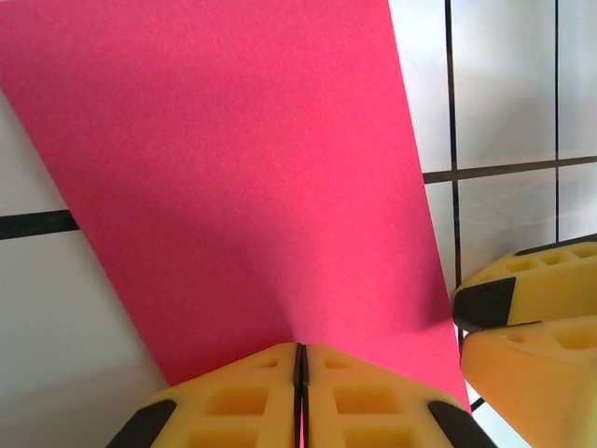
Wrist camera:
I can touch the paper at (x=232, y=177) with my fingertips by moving 2cm left, 4cm up and 1cm forward.
